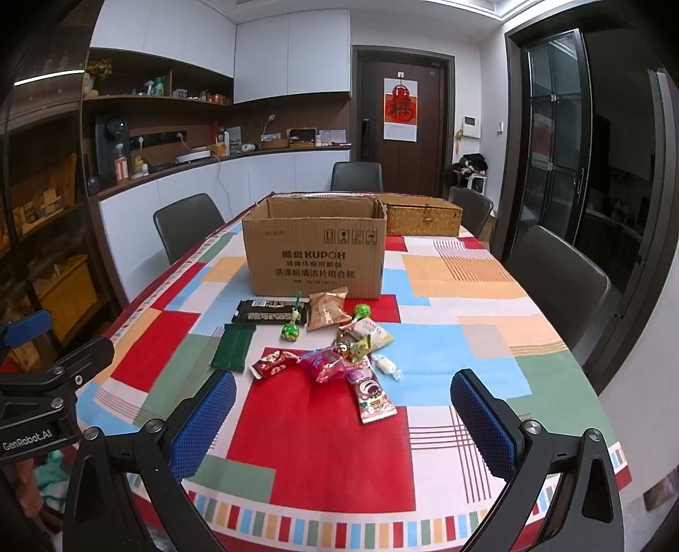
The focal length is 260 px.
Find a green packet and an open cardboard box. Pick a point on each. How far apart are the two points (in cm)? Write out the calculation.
Green packet: pixel (232, 347), depth ≈ 33.8 cm
Open cardboard box: pixel (316, 259), depth ≈ 41.3 cm
Offset in the image plane ≈ 17.1 cm
Depth offset = 41.3 - 33.8 = 7.5 cm
Straight-line distance = √(offset in the image plane² + depth offset²) = √(17.1² + 7.5²) = 18.7 cm
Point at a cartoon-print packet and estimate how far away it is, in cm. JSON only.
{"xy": [374, 397], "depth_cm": 27.0}
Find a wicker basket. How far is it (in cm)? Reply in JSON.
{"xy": [425, 219], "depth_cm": 71.6}
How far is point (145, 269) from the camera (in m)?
0.967
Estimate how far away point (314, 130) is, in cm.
200.5
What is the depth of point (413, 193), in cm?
249.5
